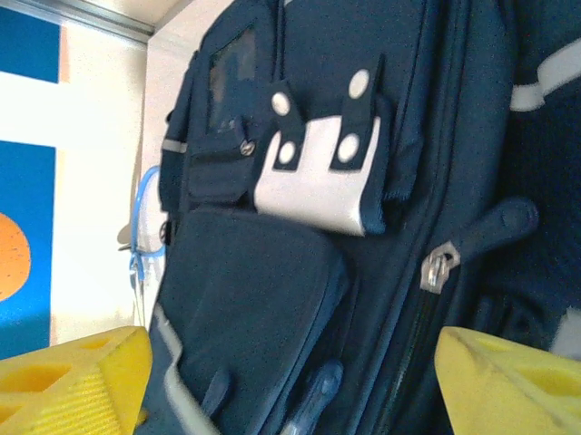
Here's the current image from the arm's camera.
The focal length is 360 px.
I want to add a text label beside the zip slider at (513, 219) on its side away from the gripper. Should it go to the right or left of the zip slider? Format: JSON
=> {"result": "right"}
Should someone who says the zip slider appears right of the gripper in the wrist camera view be corrected? Format: JSON
=> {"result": "no"}
